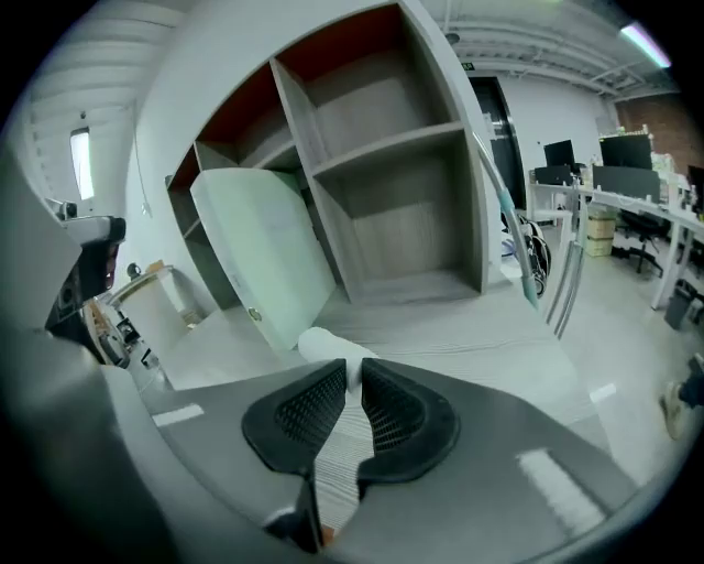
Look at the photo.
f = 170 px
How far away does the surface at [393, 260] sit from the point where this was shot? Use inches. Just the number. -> 16.2
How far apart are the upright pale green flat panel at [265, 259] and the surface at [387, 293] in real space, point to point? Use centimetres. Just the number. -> 25.3
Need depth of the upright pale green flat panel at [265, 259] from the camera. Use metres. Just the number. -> 0.258
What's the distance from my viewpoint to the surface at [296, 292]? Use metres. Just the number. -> 0.316
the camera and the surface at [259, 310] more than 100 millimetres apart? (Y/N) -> Y
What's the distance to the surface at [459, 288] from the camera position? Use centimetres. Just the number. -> 29.7
